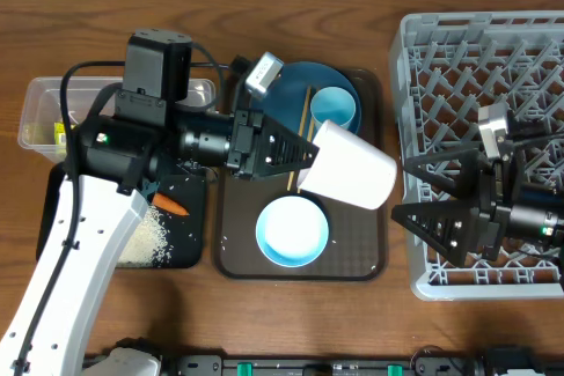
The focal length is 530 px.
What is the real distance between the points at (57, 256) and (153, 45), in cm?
19.9
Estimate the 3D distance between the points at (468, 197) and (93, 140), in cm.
39.4
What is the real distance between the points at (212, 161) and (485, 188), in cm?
26.4
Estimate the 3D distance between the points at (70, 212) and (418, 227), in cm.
31.0
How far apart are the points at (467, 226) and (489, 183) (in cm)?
5.2
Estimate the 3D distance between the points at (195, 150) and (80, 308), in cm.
18.5
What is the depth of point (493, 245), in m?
0.49
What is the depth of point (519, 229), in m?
0.50
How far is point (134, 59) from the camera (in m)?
0.48
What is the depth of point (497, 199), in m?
0.47
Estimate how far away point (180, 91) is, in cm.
51.9
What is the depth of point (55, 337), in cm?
39.8
